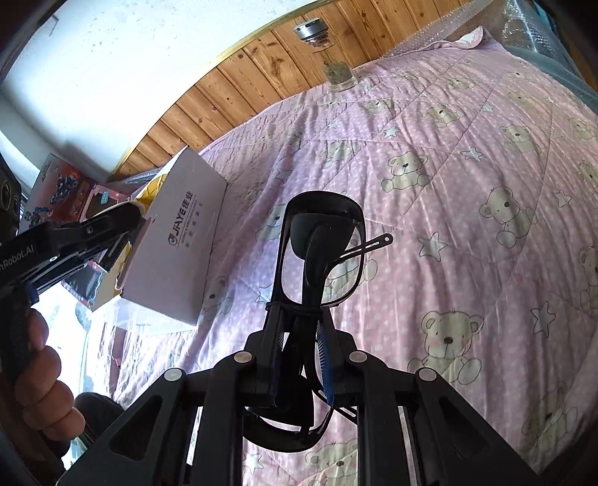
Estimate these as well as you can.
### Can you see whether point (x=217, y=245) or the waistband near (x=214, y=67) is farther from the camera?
Not in the image.

